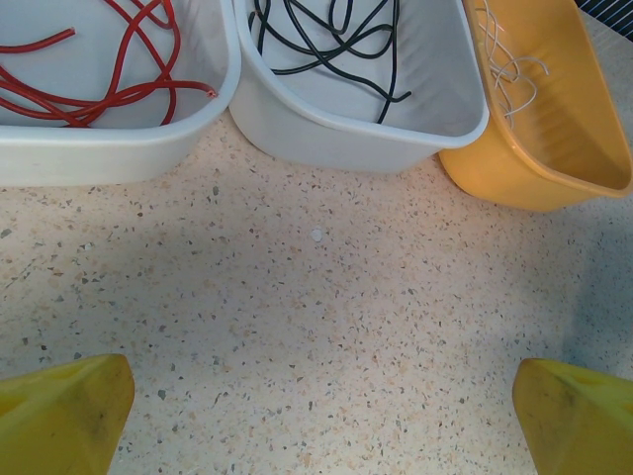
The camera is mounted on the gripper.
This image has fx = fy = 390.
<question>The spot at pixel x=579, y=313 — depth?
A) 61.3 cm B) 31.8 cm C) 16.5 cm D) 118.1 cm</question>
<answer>B)</answer>
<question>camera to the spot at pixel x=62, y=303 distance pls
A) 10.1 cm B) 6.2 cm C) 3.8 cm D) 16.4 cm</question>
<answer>D)</answer>
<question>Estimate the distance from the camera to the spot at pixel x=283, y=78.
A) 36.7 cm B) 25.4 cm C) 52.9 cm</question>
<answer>B)</answer>
